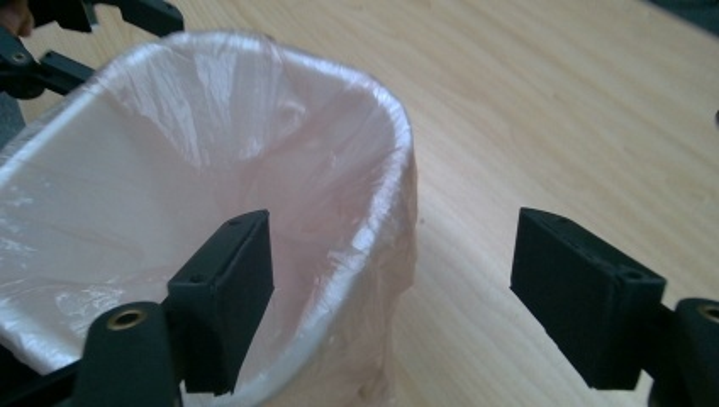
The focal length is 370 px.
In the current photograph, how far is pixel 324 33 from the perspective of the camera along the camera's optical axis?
1.298ft

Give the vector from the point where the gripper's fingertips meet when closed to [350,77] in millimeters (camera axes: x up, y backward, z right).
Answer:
(58, -37, -12)

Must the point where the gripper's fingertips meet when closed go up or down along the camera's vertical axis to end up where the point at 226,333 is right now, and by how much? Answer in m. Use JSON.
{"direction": "down", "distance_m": 0.018}

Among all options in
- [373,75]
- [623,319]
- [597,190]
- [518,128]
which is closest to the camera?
[623,319]

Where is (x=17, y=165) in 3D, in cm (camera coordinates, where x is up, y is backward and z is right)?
(1.4, -13.5, -12.6)

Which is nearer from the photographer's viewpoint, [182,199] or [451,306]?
[182,199]

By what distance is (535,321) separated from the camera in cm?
24.3

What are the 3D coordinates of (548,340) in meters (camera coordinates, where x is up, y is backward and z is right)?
(-0.089, -0.237, 0.123)

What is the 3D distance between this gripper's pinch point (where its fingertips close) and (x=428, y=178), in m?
0.195

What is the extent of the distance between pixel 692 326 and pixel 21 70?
0.854ft

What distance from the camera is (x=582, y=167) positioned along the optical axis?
0.300 meters

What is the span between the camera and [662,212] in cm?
27.7

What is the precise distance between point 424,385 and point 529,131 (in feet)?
0.740

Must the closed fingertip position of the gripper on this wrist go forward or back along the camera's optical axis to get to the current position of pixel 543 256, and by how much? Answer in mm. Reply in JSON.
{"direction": "back", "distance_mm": 26}

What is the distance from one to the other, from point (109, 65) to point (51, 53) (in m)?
0.062

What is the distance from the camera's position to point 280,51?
0.513 feet

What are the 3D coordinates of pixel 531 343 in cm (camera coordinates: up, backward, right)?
(-9.0, -23.6, 11.1)

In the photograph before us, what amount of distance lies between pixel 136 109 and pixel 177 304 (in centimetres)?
12.6

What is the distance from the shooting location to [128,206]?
16.5 centimetres

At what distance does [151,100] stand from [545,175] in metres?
0.278

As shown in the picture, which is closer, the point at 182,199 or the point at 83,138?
the point at 83,138

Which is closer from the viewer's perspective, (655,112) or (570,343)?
(570,343)

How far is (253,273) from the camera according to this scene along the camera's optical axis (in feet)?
0.283

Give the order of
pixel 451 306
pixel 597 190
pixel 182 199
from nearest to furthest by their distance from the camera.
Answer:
pixel 182 199 → pixel 451 306 → pixel 597 190

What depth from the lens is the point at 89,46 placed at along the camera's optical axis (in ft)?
1.309

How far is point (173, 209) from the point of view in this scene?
0.178 m

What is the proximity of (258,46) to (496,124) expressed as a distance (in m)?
0.234
